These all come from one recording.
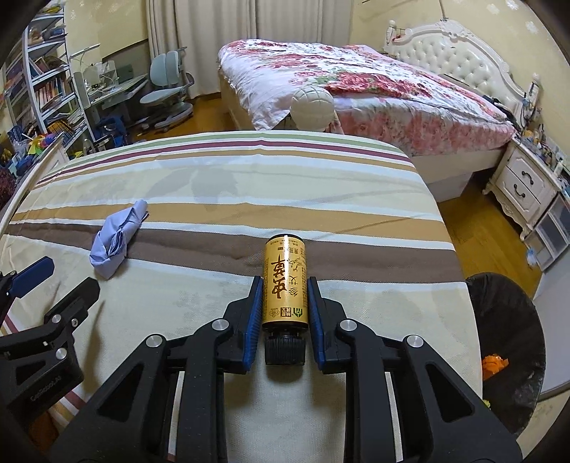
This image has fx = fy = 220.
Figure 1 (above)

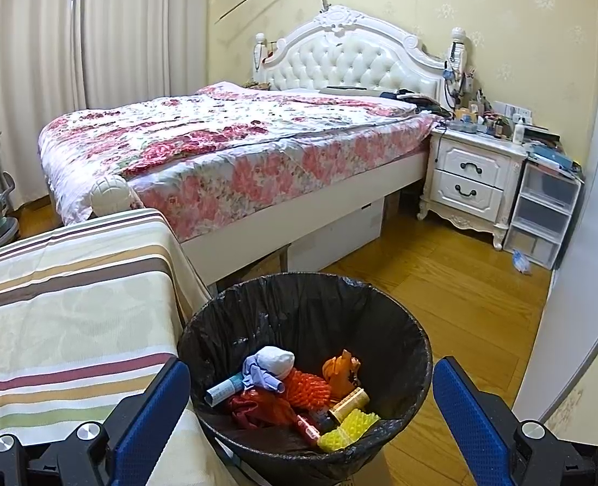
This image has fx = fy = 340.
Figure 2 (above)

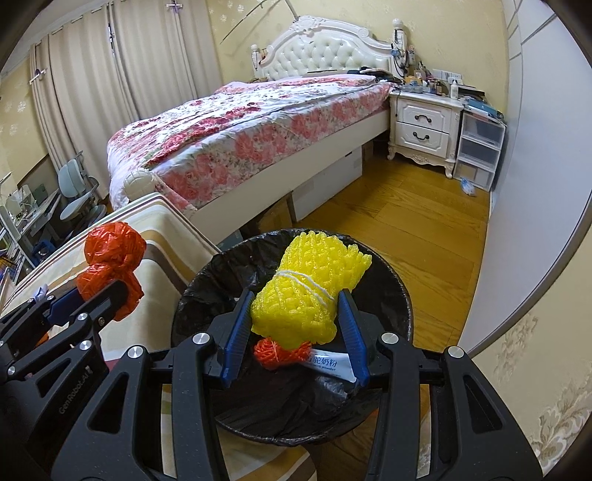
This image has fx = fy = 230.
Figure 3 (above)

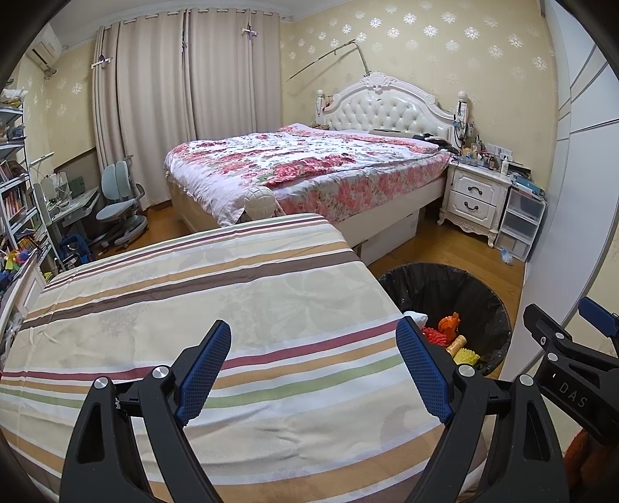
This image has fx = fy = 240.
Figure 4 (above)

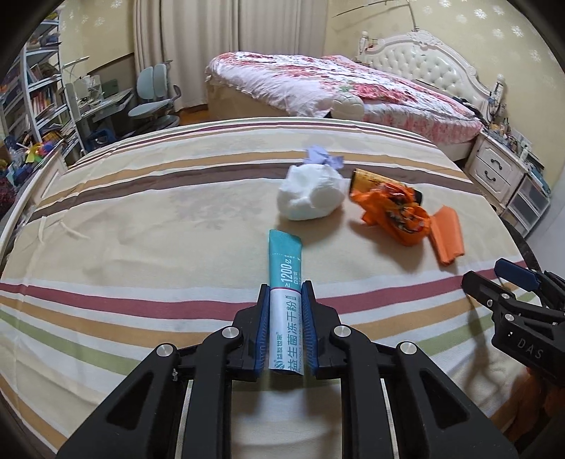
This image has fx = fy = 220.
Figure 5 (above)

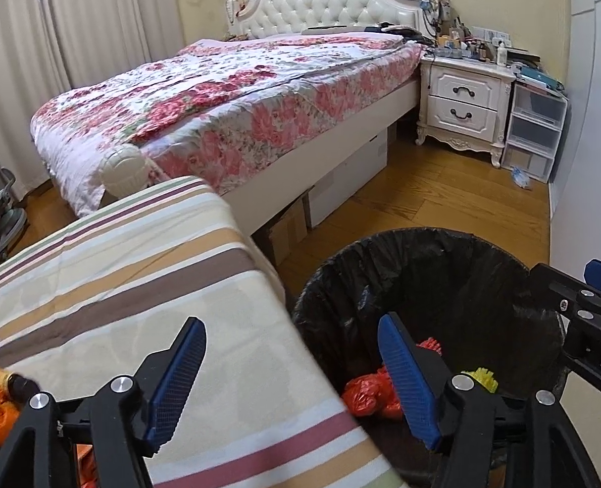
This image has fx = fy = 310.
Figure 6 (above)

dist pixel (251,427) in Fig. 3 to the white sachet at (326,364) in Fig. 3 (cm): 15.0
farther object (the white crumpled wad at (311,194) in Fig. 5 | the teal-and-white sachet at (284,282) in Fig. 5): white crumpled wad
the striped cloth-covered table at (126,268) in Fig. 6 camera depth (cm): 23.5
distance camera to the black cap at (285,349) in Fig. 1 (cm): 8.8
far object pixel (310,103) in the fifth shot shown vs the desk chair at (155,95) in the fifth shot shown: desk chair at (155,95) in the fifth shot shown
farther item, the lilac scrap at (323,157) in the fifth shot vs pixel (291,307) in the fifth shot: lilac scrap at (323,157) in the fifth shot
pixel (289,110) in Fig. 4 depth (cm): 295.9
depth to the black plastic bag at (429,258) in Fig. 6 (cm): 33.4
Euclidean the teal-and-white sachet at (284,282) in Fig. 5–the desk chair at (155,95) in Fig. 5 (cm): 246.1
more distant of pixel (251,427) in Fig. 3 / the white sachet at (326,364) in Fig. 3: white sachet at (326,364) in Fig. 3
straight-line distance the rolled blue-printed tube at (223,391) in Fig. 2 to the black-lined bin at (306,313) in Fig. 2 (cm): 15.0
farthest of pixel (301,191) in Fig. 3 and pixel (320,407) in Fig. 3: pixel (301,191) in Fig. 3
